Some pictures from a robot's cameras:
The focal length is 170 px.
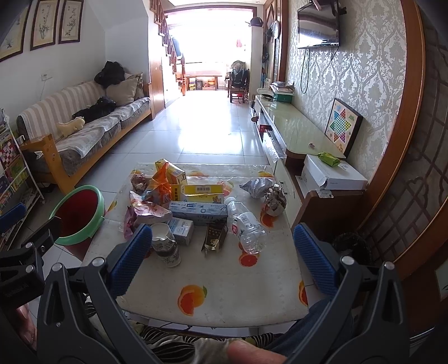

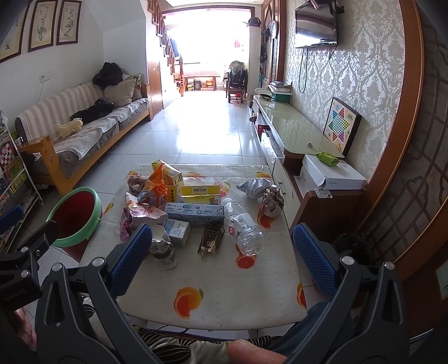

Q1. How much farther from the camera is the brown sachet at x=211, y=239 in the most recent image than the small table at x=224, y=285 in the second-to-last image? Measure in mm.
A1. 75 millimeters

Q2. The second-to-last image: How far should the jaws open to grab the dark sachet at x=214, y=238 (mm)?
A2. ~45 millimeters

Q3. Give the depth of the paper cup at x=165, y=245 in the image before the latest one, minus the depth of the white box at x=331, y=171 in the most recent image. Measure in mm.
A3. -387 millimeters

